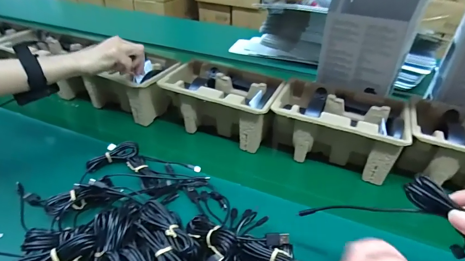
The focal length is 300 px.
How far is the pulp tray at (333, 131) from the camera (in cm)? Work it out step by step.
Edge pixels: (270, 108), (412, 138)
Actual size ≈ 27.3 cm
Apparent size = √((412 - 270)² + (138 - 108)²) = 145 px
Depth = focal length · actual size / apparent size = 300 · 27.3 / 145 = 56.5 cm
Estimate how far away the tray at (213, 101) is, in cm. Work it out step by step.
Edge pixels: (158, 82), (272, 117)
Actual size ≈ 25.0 cm
Apparent size = √((272 - 158)² + (117 - 82)²) = 119 px
Depth = focal length · actual size / apparent size = 300 · 25.0 / 119 = 63.0 cm
